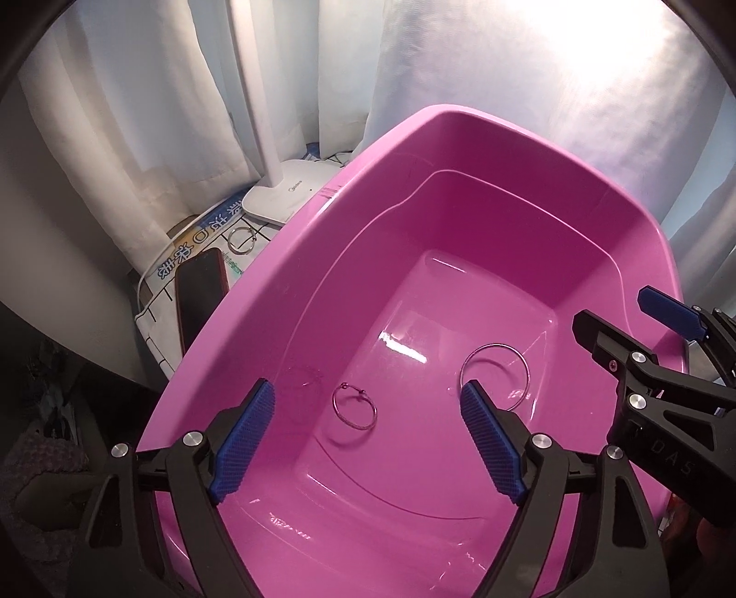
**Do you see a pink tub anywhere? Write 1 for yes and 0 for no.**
1

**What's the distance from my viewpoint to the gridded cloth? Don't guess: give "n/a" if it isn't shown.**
30.6 cm

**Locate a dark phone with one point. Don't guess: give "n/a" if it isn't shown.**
(200, 290)

